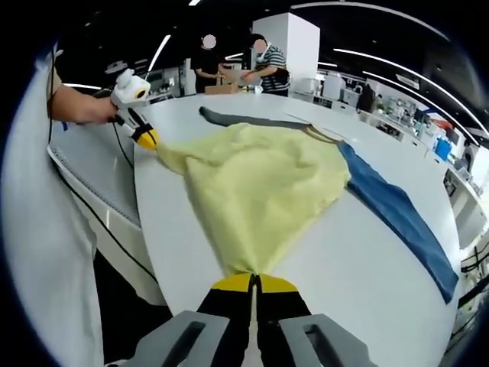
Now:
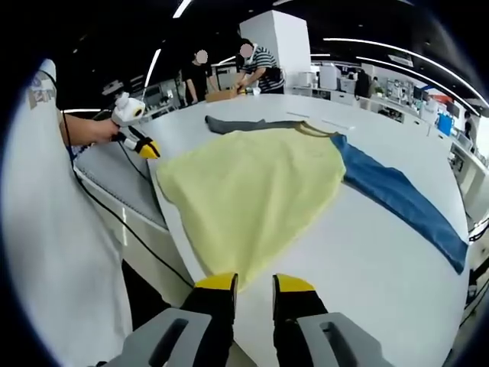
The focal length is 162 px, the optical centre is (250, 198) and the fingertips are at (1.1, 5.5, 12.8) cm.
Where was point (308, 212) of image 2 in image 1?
[309, 213]
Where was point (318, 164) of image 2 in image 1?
[323, 168]
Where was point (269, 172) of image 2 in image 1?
[273, 169]
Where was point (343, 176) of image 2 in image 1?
[347, 183]
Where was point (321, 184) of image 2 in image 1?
[324, 188]
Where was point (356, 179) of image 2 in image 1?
[361, 191]
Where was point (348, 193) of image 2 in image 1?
[350, 202]
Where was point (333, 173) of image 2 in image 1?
[337, 180]
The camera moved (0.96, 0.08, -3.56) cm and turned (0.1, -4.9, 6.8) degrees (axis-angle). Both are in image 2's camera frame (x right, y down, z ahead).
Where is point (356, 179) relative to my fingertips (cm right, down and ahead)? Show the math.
In image 1: (361, 191)
Lens distortion: too large to triangulate
Estimated depth ≈ 22.3 cm
Right of the camera ≈ 17.3 cm
Down from the camera ≈ -3.1 cm
From the fingertips = (right, down, depth) − fingertips = (17.3, -3.1, 22.3) − (1.1, 5.5, 12.8) = (16.2, -8.6, 9.5) cm
Between the fingers? no
